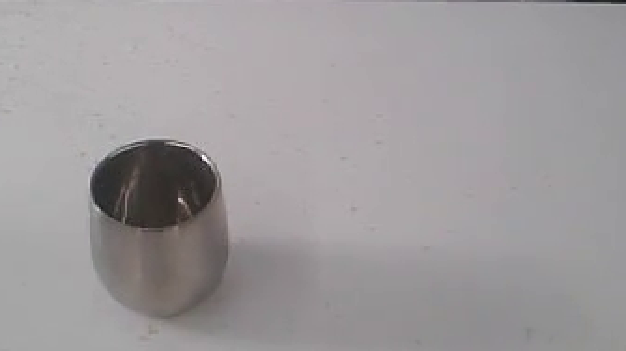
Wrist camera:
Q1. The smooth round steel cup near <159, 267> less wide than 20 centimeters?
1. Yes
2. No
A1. 1

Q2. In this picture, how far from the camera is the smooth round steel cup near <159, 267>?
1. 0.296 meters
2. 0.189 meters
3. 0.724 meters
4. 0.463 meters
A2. 4

